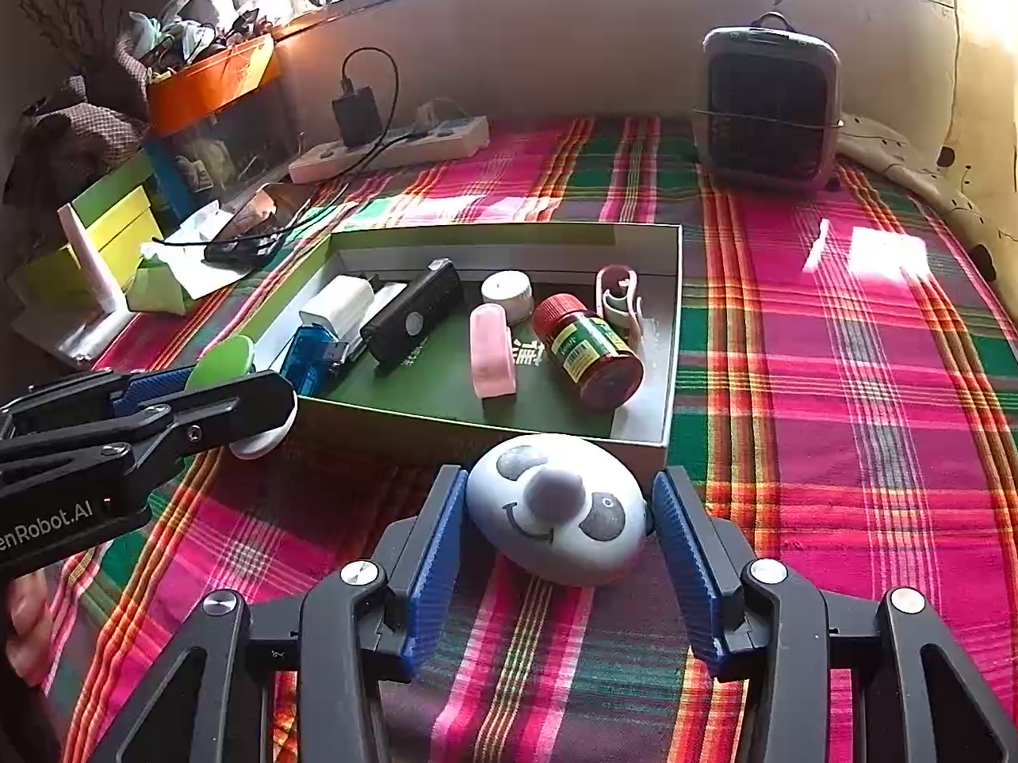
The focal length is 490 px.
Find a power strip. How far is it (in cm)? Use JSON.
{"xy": [457, 137], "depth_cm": 47.1}
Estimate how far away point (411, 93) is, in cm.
57.1
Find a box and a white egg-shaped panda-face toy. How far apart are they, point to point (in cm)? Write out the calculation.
Box: at (422, 402), depth: about 23.6 cm
White egg-shaped panda-face toy: at (549, 498), depth: about 10.2 cm
Difference in the image plane: about 6.6 cm
Depth difference = 23.6 - 10.2 = 13.4 cm
Total distance = sqrt(difference in the image plane^2 + depth difference^2) = sqrt(6.6^2 + 13.4^2) = 14.9 cm
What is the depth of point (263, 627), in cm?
6.4
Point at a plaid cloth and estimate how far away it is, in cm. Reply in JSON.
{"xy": [866, 413], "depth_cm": 19.7}
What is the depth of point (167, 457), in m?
0.096
